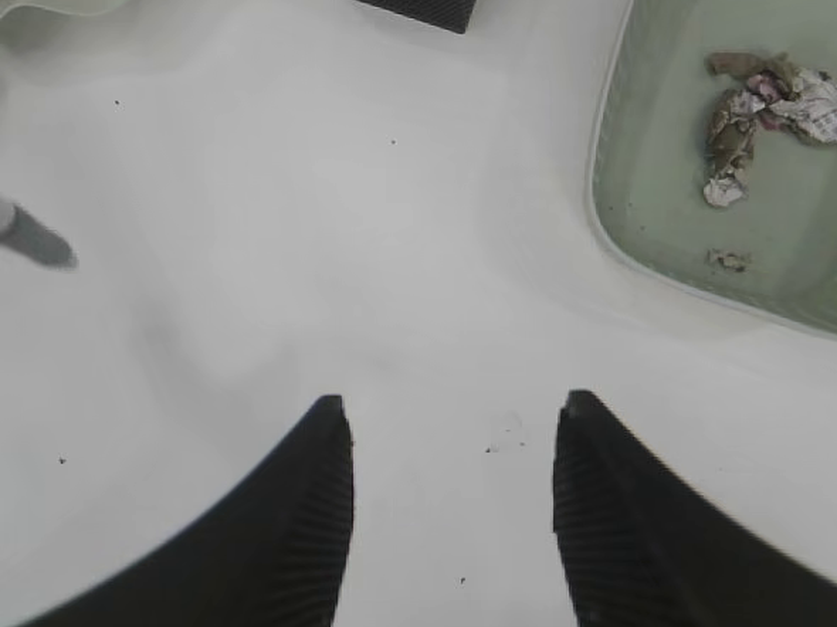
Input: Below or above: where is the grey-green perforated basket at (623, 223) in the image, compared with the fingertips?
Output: The grey-green perforated basket at (623, 223) appears above the fingertips in the image.
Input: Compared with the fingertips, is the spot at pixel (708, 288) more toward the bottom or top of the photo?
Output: The spot at pixel (708, 288) is nearer the top of the photo than the fingertips.
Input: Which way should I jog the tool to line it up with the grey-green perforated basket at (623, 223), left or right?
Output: Right for the grey-green perforated basket at (623, 223).
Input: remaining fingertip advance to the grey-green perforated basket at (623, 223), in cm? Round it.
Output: 23 cm more.
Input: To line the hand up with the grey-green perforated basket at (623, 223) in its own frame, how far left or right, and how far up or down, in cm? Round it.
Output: Move 9 cm to the right and 5 cm down.
